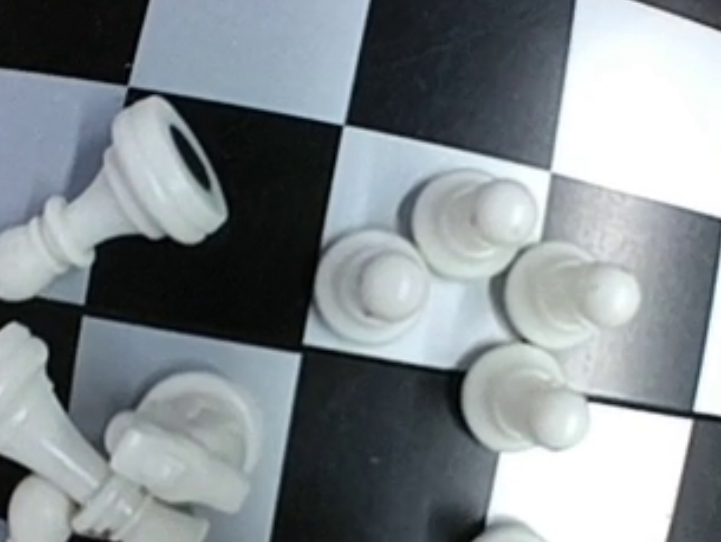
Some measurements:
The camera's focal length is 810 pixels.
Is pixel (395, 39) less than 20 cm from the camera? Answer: Yep
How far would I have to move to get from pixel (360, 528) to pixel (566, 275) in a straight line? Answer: About 4.7 cm
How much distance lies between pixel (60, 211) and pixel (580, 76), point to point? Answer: About 7.8 cm
